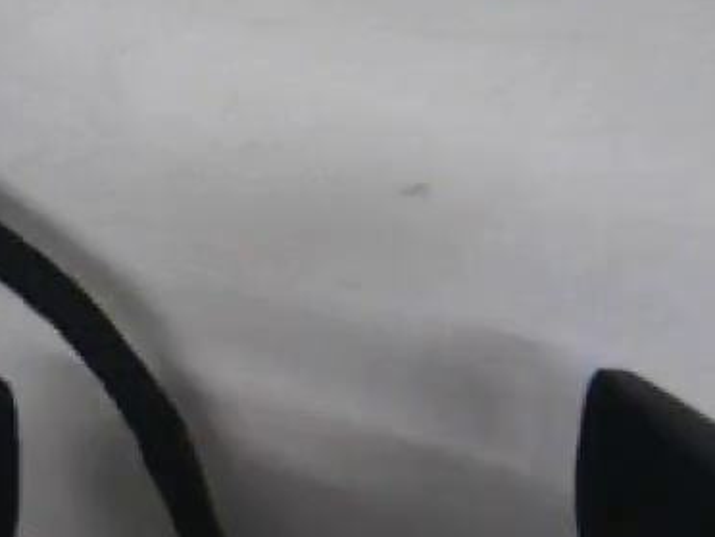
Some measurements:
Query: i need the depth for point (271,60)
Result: 14.6 centimetres
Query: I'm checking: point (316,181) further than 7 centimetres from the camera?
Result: Yes
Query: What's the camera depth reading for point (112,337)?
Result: 14.5 centimetres
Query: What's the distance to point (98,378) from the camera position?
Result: 14.6 centimetres
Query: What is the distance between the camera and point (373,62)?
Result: 14.7 centimetres
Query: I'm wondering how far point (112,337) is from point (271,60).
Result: 5.0 centimetres
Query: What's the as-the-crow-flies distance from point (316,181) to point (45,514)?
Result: 7.9 centimetres
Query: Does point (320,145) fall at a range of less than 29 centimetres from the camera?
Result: Yes
